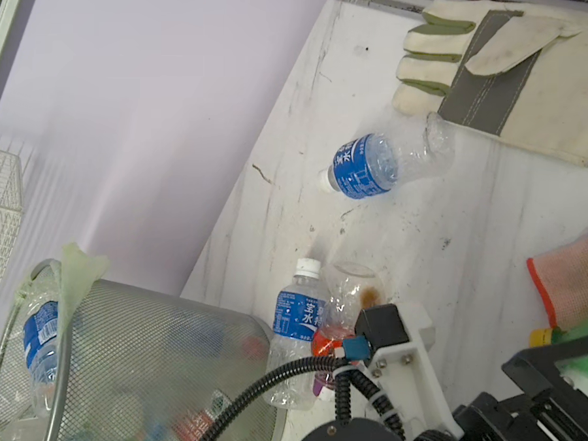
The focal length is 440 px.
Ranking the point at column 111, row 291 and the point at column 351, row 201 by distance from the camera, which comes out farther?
the point at column 351, row 201
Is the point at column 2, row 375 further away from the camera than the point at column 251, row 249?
nope
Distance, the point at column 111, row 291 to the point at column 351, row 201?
29.8 centimetres
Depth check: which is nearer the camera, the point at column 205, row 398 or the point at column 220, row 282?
the point at column 205, row 398
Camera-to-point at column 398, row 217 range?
50.4 centimetres
